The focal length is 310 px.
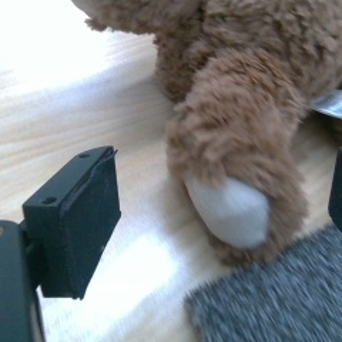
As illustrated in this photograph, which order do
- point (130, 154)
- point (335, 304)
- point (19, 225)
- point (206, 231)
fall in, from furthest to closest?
point (130, 154) → point (206, 231) → point (335, 304) → point (19, 225)

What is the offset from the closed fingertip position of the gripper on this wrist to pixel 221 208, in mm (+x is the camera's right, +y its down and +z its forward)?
(8, 23, 40)

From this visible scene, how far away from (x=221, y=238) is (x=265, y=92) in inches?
3.21

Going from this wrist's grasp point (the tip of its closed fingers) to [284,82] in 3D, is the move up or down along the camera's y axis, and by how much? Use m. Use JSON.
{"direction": "up", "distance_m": 0.045}

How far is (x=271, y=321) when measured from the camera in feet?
0.46

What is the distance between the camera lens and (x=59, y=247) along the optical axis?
7.6 cm

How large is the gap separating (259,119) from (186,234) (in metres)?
0.08

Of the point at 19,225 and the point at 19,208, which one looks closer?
the point at 19,225

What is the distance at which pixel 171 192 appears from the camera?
7.73 inches

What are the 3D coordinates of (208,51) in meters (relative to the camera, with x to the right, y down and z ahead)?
(0.023, -0.070, 0.180)

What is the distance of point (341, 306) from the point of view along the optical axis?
0.475 feet

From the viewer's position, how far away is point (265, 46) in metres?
0.17

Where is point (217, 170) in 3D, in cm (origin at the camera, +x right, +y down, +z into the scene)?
(2.2, 0.0, 14.5)

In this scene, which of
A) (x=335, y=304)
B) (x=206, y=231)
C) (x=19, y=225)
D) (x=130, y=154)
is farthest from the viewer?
(x=130, y=154)

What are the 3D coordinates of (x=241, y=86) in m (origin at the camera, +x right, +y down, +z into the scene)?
(0.037, -0.044, 0.158)

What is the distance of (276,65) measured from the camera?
168mm

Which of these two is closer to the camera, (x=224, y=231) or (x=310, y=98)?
(x=224, y=231)

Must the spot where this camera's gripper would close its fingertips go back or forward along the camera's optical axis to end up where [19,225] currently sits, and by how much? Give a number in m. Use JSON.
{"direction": "back", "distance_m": 0.030}

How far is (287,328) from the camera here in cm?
13.8

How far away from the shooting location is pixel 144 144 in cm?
21.8

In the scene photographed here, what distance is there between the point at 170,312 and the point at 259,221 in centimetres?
6.5

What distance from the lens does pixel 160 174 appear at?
204 mm

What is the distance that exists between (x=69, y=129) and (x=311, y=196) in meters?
0.17

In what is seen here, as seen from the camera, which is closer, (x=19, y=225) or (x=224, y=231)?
(x=19, y=225)

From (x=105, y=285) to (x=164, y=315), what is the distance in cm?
3.5

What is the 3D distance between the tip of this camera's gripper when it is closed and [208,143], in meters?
0.04

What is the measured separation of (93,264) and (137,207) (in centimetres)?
10.1
